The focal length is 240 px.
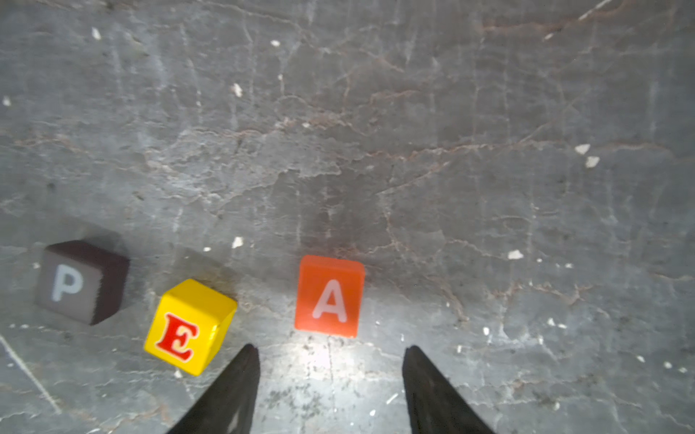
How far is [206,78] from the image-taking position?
11.4 cm

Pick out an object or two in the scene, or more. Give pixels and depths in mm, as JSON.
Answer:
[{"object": "block", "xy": [331, 296], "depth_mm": 104}]

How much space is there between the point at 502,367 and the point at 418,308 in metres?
0.052

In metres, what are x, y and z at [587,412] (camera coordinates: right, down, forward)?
(0.130, 0.093, 0.124)

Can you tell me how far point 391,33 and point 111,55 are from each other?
5.14 inches

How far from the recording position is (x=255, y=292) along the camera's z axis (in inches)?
4.89

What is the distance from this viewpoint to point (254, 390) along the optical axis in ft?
0.298

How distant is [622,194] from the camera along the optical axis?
4.43 inches

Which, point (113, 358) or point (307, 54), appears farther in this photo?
point (113, 358)

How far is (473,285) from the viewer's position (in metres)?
0.120

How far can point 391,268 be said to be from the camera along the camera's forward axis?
12.0 cm

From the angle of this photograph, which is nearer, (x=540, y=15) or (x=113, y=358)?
(x=540, y=15)

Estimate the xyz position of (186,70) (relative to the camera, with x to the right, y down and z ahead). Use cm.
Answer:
(-6.9, -6.4, 11.4)

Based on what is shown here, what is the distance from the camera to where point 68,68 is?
115mm

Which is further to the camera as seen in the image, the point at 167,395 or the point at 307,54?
the point at 167,395

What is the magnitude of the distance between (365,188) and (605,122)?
111 millimetres

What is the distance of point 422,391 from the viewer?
75mm

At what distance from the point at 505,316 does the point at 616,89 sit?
108mm
